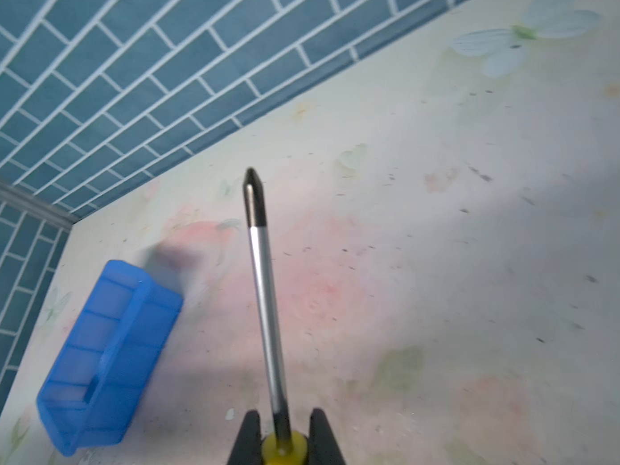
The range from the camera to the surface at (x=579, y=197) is 23.9 cm.
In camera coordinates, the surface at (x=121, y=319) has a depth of 42.7 cm.
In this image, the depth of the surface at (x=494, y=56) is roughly 33.2 cm.
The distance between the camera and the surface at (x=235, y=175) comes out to 46.5 cm.
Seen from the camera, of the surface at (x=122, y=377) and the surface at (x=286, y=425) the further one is the surface at (x=122, y=377).
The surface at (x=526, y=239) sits 24.1 cm from the camera.
